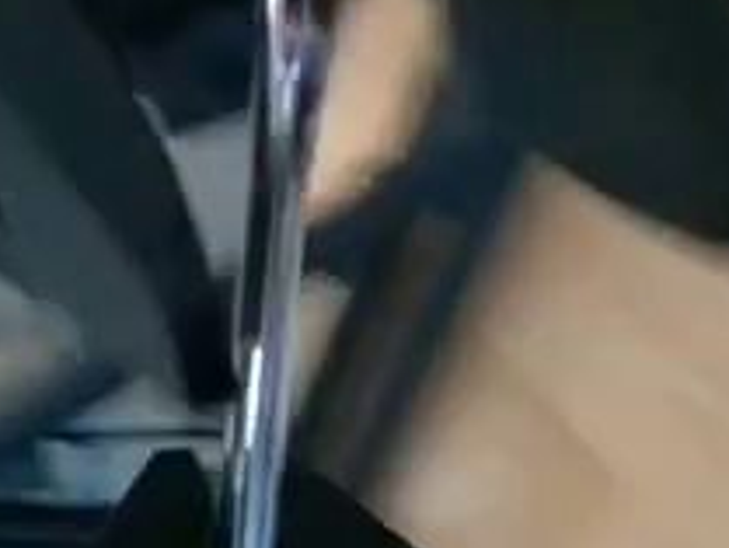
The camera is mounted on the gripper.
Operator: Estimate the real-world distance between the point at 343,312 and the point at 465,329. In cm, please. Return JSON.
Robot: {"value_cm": 7.1}
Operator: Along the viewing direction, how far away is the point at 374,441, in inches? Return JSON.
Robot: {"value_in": 20.7}
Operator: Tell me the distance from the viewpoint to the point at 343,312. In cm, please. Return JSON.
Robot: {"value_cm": 54.2}
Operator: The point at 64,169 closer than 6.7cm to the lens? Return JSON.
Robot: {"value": false}
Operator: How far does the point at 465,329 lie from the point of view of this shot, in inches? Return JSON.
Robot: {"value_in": 19.4}
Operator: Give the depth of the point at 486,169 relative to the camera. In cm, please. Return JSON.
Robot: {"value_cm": 46.3}
